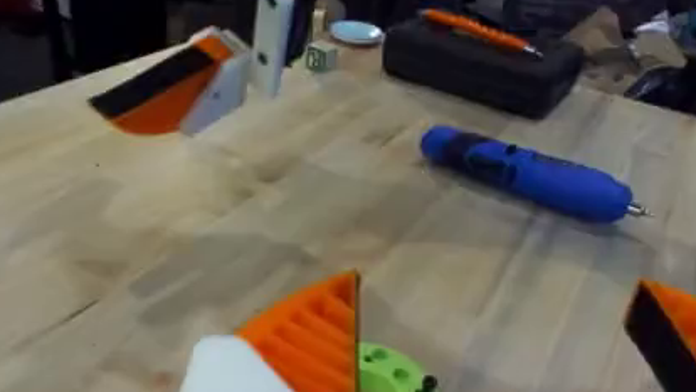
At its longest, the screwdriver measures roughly 23 centimeters.
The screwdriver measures 5 centimeters across.
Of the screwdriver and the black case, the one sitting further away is the black case.
